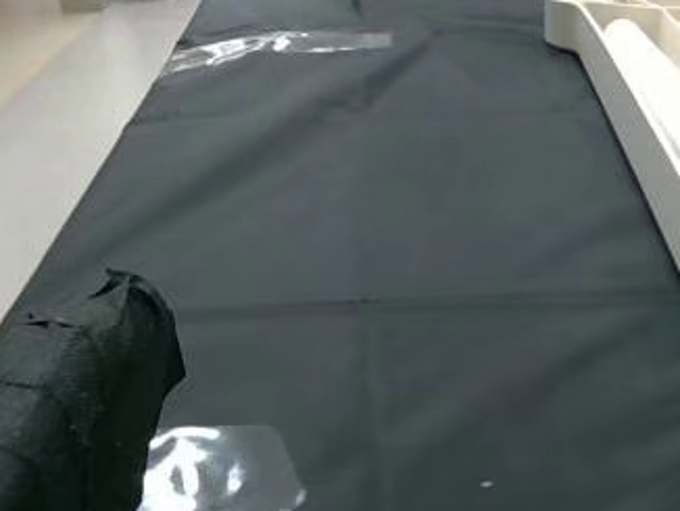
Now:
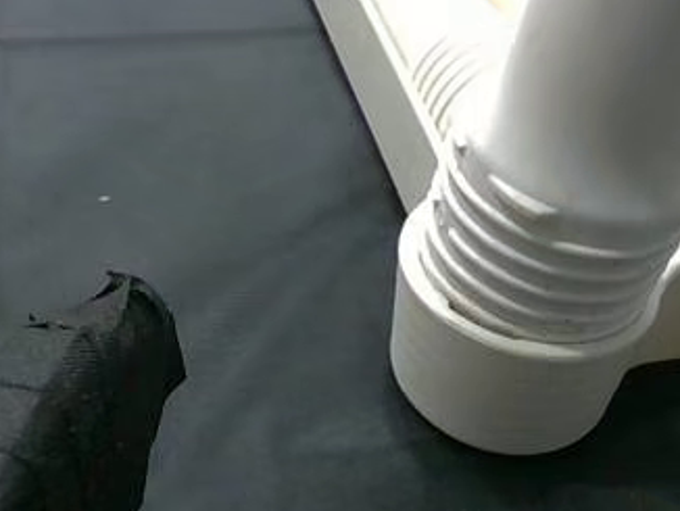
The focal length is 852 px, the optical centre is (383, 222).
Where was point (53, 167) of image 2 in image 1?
[436, 442]
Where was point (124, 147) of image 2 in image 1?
[497, 423]
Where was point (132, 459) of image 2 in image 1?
on the gripper
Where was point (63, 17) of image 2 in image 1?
[431, 275]
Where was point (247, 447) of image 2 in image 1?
out of view
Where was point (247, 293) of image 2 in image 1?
out of view
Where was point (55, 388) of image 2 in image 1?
on the gripper
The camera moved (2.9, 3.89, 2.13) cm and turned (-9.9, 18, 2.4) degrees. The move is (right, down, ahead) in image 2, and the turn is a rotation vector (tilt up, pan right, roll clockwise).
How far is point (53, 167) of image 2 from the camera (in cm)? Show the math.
In image 1: (436, 442)
Lens distortion: small
Corrected for the turn = (436, 442) rotated by (9.9, -18, -2.4) degrees = (172, 296)
Parallax in y = 296 - 167 = 129 px
Pixels from centre = 296 - 222 = 74 px
Depth = (focal length · move down - pixels from centre · move ahead) / parallax = (852 · 3.89 - 74 · 2.13) / 129 = (3314.28 - 157.62) / 129 = 3156.66 / 129 = 24.5 cm
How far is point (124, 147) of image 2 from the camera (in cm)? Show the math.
In image 1: (497, 423)
Lens distortion: small
Corrected for the turn = (497, 423) rotated by (9.9, -18, -2.4) degrees = (232, 273)
Parallax in y = 273 - 147 = 126 px
Pixels from centre = 273 - 222 = 51 px
Depth = (focal length · move down - pixels from centre · move ahead) / parallax = (852 · 3.89 - 51 · 2.13) / 126 = (3314.28 - 108.63) / 126 = 3205.65 / 126 = 25.4 cm
